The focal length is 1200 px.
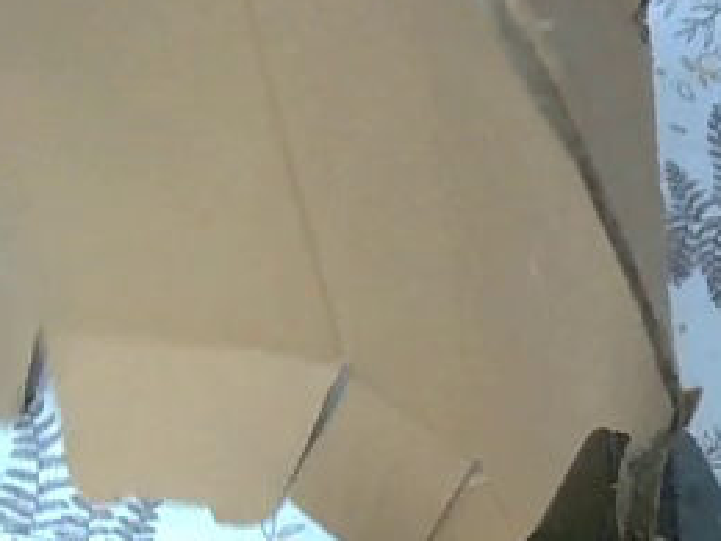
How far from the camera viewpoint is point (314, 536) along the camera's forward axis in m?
0.324

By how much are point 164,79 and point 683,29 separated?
0.146m

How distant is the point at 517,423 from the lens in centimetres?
28.1

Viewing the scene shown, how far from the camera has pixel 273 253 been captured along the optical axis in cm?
31.1

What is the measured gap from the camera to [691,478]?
4.60 inches

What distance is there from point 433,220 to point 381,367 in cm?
6.1

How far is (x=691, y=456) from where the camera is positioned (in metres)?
0.127

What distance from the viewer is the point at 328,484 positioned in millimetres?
322

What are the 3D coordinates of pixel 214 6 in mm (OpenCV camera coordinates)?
(-28, -54, 261)

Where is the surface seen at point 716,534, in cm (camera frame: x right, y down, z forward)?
(3.1, 2.3, 9.9)

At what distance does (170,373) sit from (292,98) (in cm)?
10.9

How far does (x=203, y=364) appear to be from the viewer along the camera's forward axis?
0.344m

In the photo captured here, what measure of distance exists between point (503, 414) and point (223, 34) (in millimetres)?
105

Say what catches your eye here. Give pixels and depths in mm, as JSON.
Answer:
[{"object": "paper box", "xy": [212, 101], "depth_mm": 283}]

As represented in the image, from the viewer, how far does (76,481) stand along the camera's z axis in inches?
14.20
